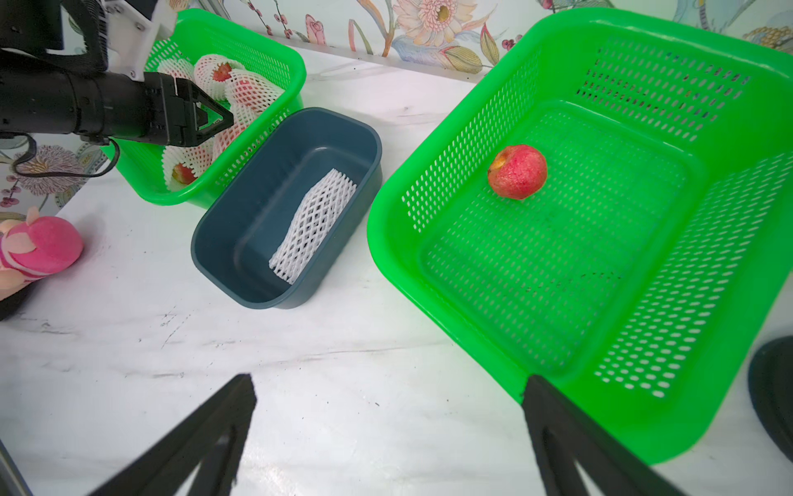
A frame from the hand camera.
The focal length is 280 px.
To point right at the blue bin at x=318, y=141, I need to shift four inches left and one inch up.
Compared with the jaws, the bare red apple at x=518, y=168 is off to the right.
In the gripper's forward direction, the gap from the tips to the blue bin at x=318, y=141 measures fifteen inches.
